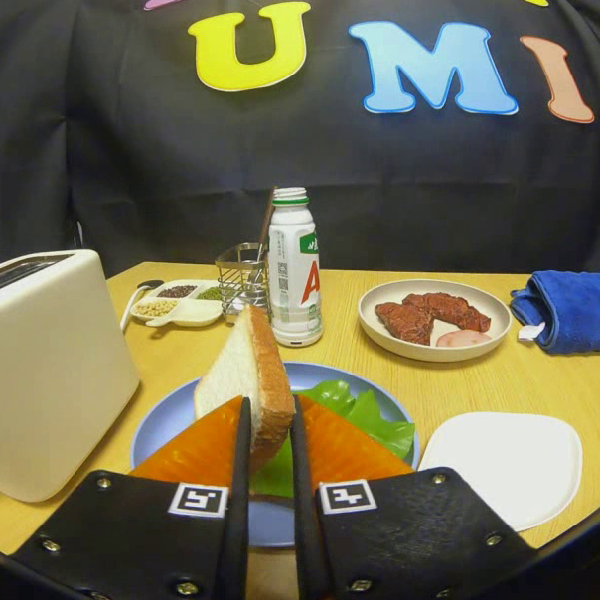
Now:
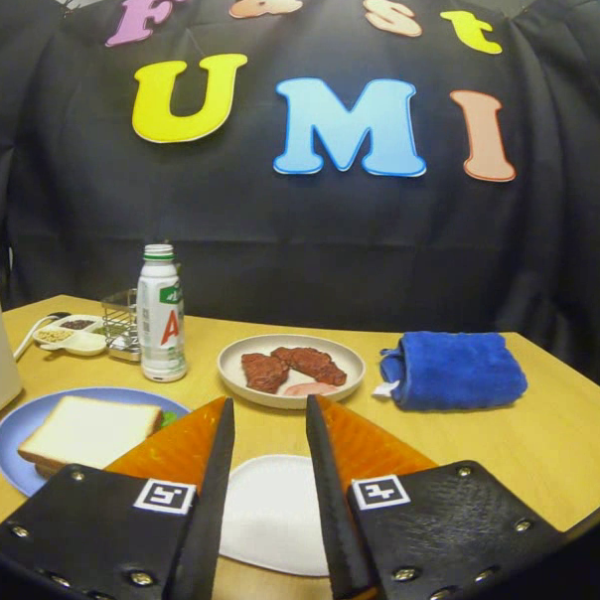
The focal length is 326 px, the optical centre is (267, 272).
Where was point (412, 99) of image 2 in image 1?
[489, 42]
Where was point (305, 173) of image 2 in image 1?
[398, 112]
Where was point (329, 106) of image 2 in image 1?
[409, 47]
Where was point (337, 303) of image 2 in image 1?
[448, 247]
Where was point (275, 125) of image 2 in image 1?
[356, 67]
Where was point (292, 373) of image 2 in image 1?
[435, 321]
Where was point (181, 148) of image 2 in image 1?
[258, 96]
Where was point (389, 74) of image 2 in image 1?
[459, 18]
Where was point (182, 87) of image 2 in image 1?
[245, 37]
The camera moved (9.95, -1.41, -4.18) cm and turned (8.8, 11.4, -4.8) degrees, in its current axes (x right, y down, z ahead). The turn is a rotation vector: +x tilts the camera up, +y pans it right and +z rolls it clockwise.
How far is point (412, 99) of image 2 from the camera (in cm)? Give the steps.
Match in image 1: (489, 42)
Lens distortion: too large to triangulate
Estimated depth: about 66.0 cm
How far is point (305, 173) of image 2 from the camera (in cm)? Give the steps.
Match in image 1: (398, 112)
Lens distortion: too large to triangulate
Estimated depth: about 71.6 cm
